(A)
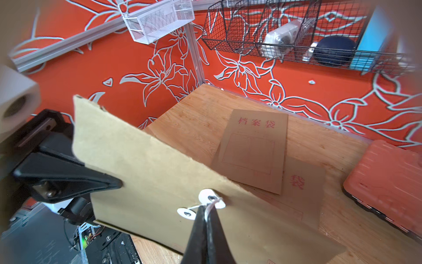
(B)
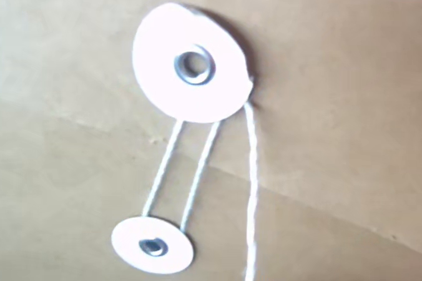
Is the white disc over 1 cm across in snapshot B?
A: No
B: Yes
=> B: Yes
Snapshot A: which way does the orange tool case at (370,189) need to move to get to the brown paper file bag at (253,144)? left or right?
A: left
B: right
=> A: left
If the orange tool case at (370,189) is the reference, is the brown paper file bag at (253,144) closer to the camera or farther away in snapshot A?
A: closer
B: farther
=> B: farther
